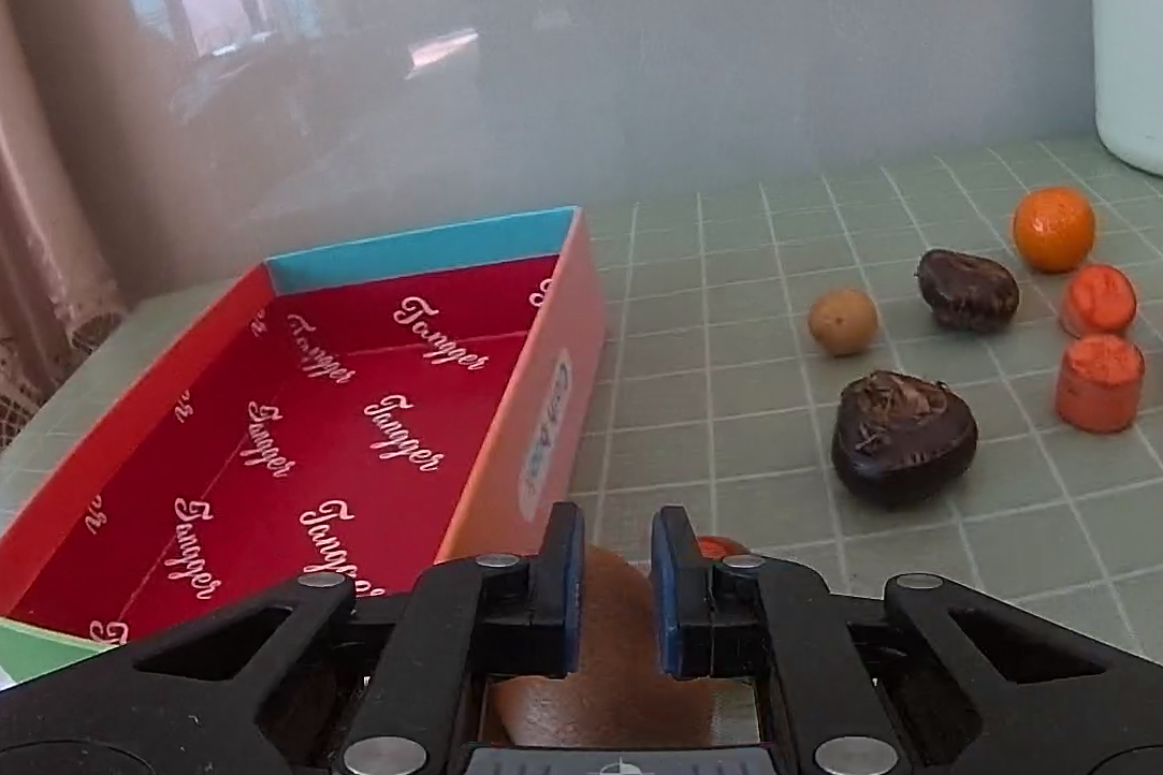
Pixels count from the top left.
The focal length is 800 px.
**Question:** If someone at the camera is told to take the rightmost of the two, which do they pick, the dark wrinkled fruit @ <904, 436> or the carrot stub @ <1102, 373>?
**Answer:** the carrot stub

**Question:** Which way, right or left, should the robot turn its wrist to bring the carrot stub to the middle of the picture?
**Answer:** right

